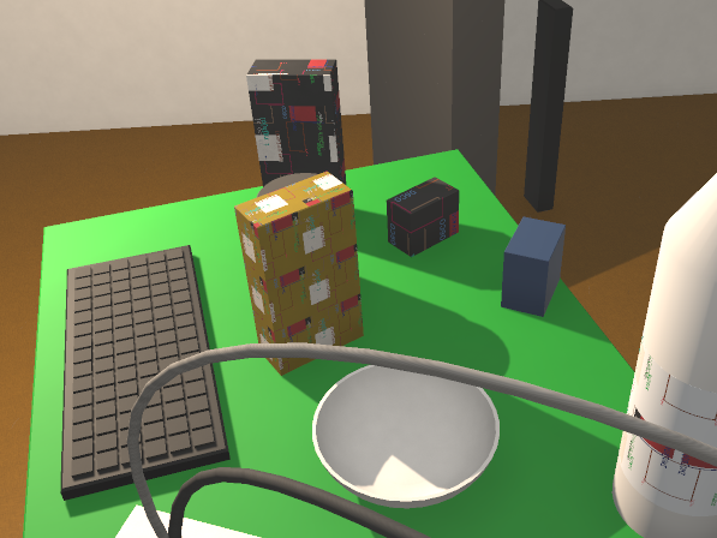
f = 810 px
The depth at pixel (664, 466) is 528 millimetres.
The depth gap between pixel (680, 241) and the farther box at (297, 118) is 390 millimetres.
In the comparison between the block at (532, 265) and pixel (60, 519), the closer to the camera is pixel (60, 519).
